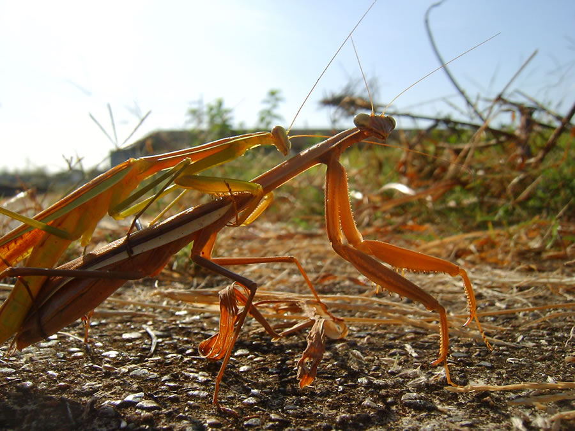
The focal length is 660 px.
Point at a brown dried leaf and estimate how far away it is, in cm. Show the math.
Pixel: (312, 354)
Edge pixels: (303, 387), (321, 318)
Size in pixels = sqrt((321 - 303)^2 + (387 - 318)^2) = 71 px
Physical size ≈ 1.2 cm
Depth = focal length * physical size / size in pixels = 660 * 1.2 / 71 = 11.2 cm
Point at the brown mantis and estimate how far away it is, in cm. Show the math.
Pixel: (211, 221)
Edge pixels: (11, 274), (464, 271)
Size in pixels = sqrt((464 - 11)^2 + (274 - 271)^2) = 453 px
Physical size ≈ 7.8 cm
Depth = focal length * physical size / size in pixels = 660 * 7.8 / 453 = 11.4 cm
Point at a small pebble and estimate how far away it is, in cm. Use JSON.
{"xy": [420, 405], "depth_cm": 10.0}
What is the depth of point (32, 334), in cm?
10.6
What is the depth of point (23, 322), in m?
0.107
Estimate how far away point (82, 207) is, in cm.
11.2
